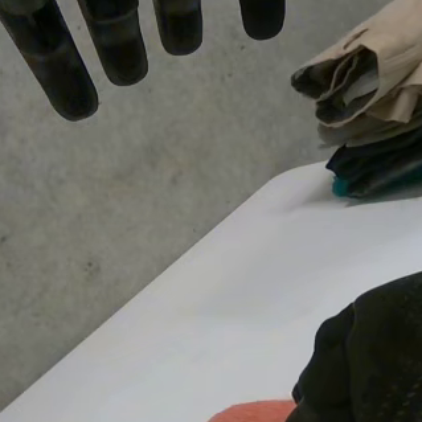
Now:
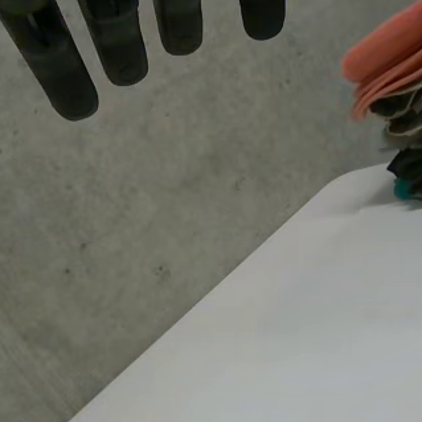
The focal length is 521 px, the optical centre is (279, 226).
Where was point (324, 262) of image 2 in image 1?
[259, 259]
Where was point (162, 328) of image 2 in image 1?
[89, 327]
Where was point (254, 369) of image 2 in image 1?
[180, 369]
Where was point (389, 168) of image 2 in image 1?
[328, 166]
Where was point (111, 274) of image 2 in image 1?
[34, 270]
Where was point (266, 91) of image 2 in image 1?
[207, 84]
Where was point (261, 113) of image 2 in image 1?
[201, 106]
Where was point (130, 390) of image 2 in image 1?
[51, 393]
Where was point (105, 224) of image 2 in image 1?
[28, 216]
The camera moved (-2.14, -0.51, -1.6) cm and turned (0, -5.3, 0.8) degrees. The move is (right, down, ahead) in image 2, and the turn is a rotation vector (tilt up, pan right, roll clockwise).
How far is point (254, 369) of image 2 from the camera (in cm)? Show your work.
In image 1: (180, 369)
Lens distortion: small
With the camera's turn undone = (180, 369) rotated by (0, 5.3, -0.8) degrees = (231, 368)
Parallax in x = 231 - 254 = -23 px
Pixels from centre = 231 - 279 = -48 px
Depth = (focal length * move right - pixels from centre * move ahead) / parallax = (521 * (-2.14) - (-48) * (-1.6)) / (-23) = (-1114.94 - 76.8) / (-23) = -1191.74 / (-23) = 51.8 cm
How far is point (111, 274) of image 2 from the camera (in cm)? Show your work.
In image 1: (34, 270)
Lens distortion: small
With the camera's turn undone = (34, 270) rotated by (0, 5.3, -0.8) degrees = (91, 271)
Parallax in x = 91 - 111 = -20 px
Pixels from centre = 91 - 279 = -188 px
Depth = (focal length * move right - pixels from centre * move ahead) / parallax = (521 * (-2.14) - (-188) * (-1.6)) / (-20) = (-1114.94 - 300.8) / (-20) = -1415.74 / (-20) = 70.8 cm
